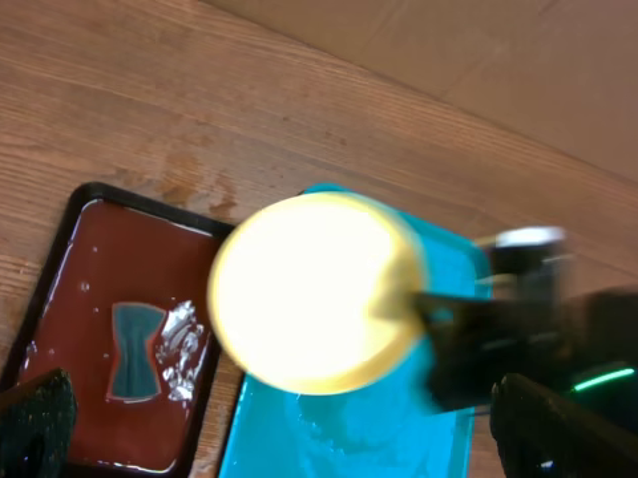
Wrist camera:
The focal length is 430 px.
I need to know which of the surface at [416, 185] and the surface at [208, 25] is farther from the camera.

surface at [416, 185]

Check whether the distance from the camera to the surface at [456, 203] exceeds 270 millimetres.

yes

Could you tell me how far apart the surface at [416, 185] and the surface at [44, 144] really are in millimeters? Digits only.

470

Give me the range from the camera to the surface at [44, 144]. [millimeters] Digits only.

435

Find the distance between the surface at [208, 227] and the camera. [millimeters] Digits only.

479

Please identify which of the surface at [570, 120] and the surface at [253, 20] is nearest the camera.

surface at [253, 20]

